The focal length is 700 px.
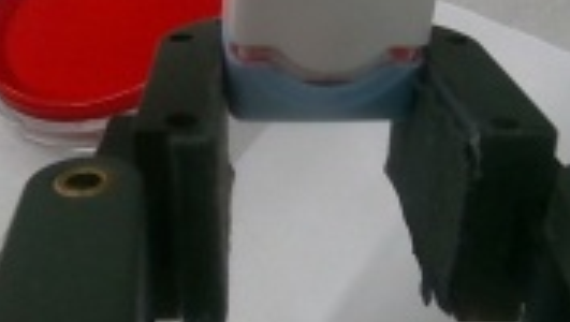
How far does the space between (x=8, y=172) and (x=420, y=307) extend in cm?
11.0

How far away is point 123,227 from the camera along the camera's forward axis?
0.068m

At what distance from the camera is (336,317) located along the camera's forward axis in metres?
0.140

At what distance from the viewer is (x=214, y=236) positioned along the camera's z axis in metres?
0.079

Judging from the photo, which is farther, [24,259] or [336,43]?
[336,43]

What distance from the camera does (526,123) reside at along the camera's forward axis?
78 mm

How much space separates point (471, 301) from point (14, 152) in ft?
0.444

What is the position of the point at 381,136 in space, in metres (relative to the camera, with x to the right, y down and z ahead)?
(0.022, -0.006, 0.163)

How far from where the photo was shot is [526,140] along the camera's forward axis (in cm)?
7.7

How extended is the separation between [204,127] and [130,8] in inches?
4.69

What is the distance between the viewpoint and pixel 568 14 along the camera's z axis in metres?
0.172

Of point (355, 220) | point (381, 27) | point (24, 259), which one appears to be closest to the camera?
point (24, 259)

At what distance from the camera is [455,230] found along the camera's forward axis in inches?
3.28

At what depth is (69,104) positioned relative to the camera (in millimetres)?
168

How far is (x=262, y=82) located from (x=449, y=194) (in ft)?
0.096

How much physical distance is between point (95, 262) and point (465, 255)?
4.4cm

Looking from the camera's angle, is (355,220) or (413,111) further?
(355,220)

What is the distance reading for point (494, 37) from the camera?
0.173m

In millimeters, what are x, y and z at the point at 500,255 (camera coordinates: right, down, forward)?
(26, 11, 85)

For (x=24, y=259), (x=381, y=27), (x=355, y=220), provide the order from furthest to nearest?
1. (x=355, y=220)
2. (x=381, y=27)
3. (x=24, y=259)

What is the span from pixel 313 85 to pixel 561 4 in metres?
0.106

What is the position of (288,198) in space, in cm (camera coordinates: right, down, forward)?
(0.1, 0.8, 15.8)
